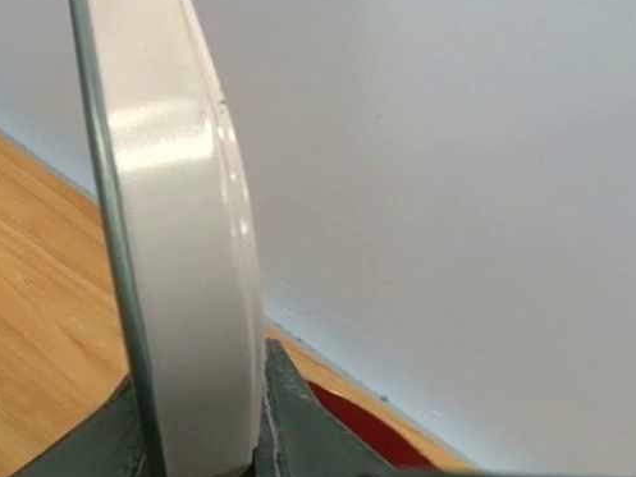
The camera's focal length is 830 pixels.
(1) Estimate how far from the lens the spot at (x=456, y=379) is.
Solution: Approx. 0.706 m.
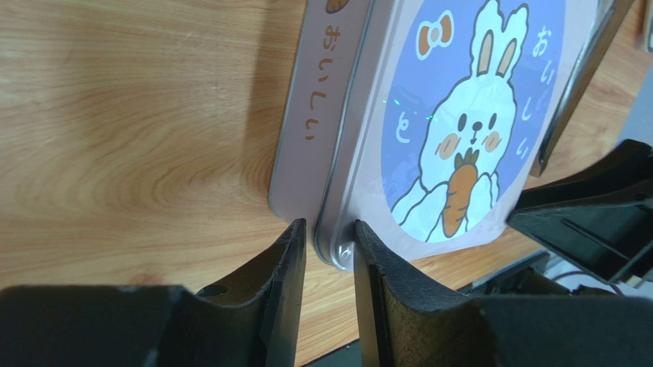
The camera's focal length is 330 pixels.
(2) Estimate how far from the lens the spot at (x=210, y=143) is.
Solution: Approx. 0.158 m.
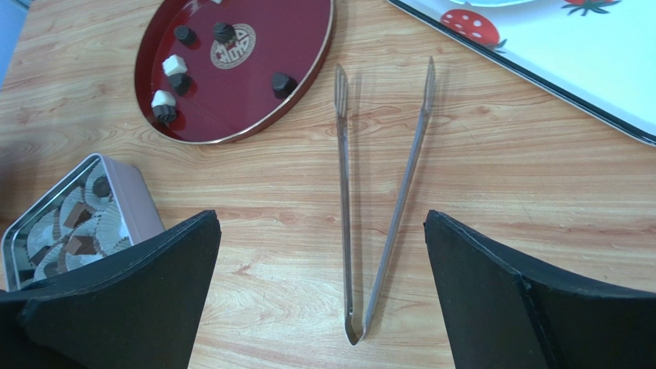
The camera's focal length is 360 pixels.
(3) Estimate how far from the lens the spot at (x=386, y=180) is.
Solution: Approx. 0.355 m.
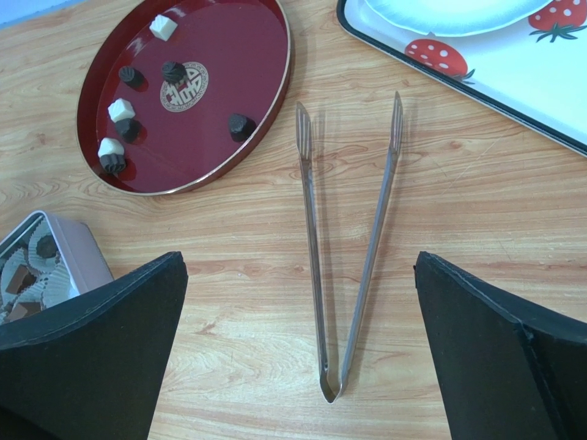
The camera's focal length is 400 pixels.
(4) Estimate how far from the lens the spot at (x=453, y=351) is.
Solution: Approx. 0.111 m.
